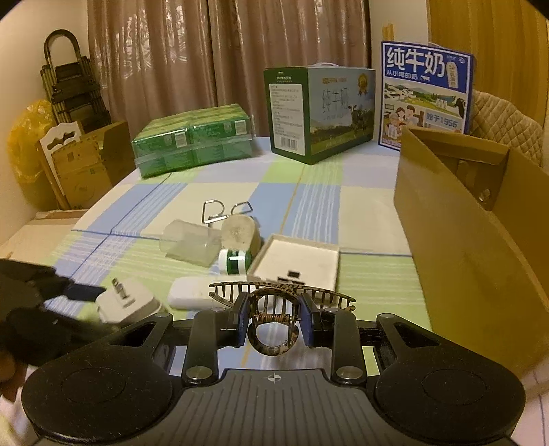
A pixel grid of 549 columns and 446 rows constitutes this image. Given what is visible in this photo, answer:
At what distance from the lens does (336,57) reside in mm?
1144

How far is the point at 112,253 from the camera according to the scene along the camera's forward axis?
13.11 inches

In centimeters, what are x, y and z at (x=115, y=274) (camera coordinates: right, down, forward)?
(-21.5, 5.0, 29.7)

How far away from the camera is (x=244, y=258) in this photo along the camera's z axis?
0.270 meters

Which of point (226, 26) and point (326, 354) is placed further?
point (226, 26)

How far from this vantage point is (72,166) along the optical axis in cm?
94.9

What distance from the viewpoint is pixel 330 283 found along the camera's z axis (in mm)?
258

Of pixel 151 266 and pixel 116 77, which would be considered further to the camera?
pixel 116 77

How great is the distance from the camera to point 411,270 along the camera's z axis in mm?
269

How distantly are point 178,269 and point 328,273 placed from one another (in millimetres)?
181

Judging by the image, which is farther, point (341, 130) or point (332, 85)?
point (341, 130)

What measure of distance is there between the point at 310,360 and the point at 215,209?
0.931 feet

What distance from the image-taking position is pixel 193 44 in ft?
3.855

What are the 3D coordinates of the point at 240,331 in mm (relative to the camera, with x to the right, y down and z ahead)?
(-13, 36, 93)

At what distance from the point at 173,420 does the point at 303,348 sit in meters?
0.184

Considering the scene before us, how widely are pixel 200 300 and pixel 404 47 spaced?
2.082 feet

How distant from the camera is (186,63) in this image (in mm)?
1242

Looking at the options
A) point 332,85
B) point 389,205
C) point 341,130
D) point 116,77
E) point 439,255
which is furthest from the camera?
point 116,77

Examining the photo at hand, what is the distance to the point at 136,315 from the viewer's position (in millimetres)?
205

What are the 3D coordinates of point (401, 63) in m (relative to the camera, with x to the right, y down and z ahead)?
(0.292, -0.400, 0.434)

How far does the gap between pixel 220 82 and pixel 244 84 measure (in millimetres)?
139

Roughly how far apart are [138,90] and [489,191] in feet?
6.255

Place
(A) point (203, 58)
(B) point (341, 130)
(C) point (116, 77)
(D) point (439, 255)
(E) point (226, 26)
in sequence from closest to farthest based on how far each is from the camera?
(D) point (439, 255)
(B) point (341, 130)
(E) point (226, 26)
(A) point (203, 58)
(C) point (116, 77)
